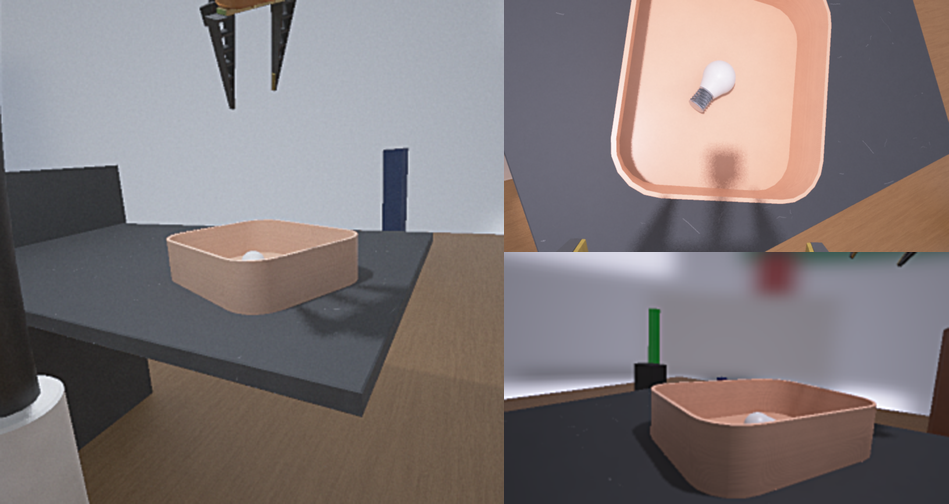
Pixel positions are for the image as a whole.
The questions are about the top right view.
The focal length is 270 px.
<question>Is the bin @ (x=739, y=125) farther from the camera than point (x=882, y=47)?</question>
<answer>No</answer>
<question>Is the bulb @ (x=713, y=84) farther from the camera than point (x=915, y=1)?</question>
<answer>No</answer>
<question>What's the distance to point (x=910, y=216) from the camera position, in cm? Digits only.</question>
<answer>163.3</answer>
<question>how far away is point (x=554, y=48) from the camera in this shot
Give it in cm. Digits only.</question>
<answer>34.9</answer>
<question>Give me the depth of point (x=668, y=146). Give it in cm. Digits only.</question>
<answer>38.3</answer>
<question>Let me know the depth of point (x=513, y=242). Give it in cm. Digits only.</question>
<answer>99.0</answer>
